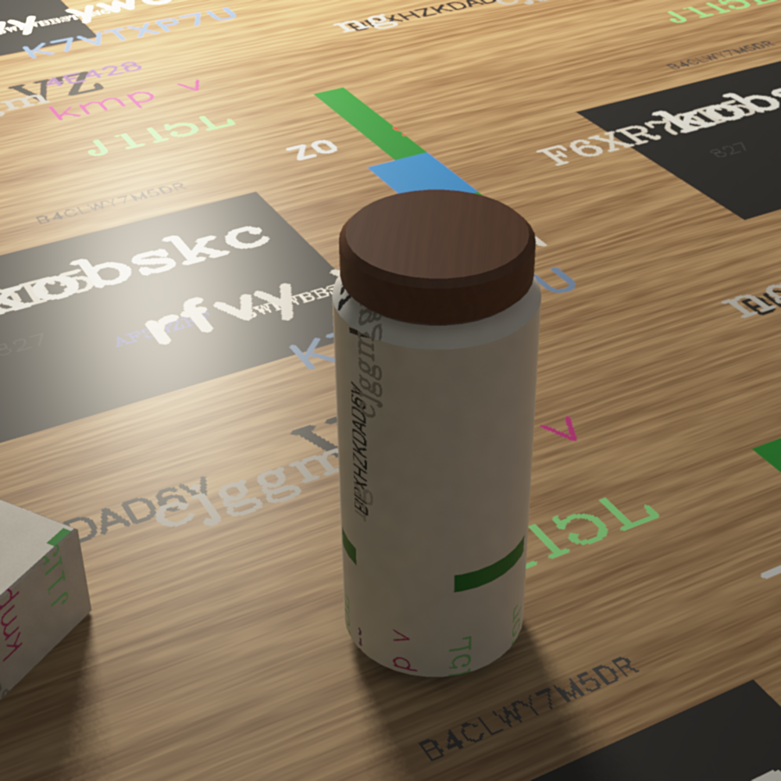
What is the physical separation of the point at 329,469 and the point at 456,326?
182 mm

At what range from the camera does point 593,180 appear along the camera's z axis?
774 mm

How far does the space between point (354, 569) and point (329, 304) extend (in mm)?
229

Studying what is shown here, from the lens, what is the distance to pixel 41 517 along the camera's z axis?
0.493 m

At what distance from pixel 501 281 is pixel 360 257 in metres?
0.039

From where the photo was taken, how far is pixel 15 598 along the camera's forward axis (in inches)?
18.44

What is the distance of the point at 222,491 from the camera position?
1.851 ft

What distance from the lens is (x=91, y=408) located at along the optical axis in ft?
2.002

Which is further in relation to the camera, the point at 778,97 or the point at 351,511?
the point at 778,97

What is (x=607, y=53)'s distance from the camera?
36.06 inches

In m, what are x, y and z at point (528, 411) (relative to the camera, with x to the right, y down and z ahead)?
(0.041, 0.006, 0.436)

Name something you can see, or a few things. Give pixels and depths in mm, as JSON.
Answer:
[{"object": "jar", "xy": [435, 426], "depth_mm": 418}]

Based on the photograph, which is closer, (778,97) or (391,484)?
(391,484)

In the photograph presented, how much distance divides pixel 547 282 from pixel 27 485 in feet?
0.855

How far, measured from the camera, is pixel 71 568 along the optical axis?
0.492m

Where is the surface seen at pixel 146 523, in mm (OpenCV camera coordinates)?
(-91, 50, 549)

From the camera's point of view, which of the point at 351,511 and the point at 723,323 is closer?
the point at 351,511

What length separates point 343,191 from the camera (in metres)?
0.767
